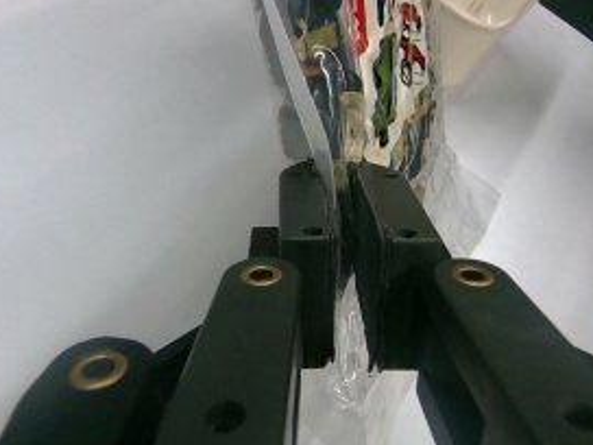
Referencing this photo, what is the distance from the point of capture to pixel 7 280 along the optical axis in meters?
0.150

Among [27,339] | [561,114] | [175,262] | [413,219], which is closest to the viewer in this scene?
[413,219]

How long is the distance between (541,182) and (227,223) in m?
0.192

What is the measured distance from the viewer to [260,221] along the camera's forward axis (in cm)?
19.4

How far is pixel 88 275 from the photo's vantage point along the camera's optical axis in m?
0.158

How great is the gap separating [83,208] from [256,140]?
8.0 centimetres

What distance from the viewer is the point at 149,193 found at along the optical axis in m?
0.184

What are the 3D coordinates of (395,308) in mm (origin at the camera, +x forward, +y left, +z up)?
(86, -18, -16)

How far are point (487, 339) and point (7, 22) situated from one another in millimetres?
232

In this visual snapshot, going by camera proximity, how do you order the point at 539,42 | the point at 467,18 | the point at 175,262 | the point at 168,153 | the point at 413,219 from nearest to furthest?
1. the point at 413,219
2. the point at 175,262
3. the point at 168,153
4. the point at 467,18
5. the point at 539,42

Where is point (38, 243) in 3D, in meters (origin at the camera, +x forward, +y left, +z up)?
(0.159, 0.086, -0.007)

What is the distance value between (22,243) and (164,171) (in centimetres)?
5.7

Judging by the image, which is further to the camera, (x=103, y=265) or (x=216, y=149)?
(x=216, y=149)

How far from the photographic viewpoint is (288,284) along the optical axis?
0.076 metres

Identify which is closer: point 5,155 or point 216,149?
point 5,155

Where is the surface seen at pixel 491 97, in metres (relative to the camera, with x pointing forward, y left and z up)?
(0.302, -0.126, 0.081)

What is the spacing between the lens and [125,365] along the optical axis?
61 millimetres

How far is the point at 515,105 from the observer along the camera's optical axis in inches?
12.09

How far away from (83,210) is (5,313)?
0.043m

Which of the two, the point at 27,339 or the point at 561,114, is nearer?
the point at 27,339

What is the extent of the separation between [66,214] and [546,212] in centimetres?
23.7

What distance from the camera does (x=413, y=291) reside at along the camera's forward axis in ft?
0.278

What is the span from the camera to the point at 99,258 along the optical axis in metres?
0.163
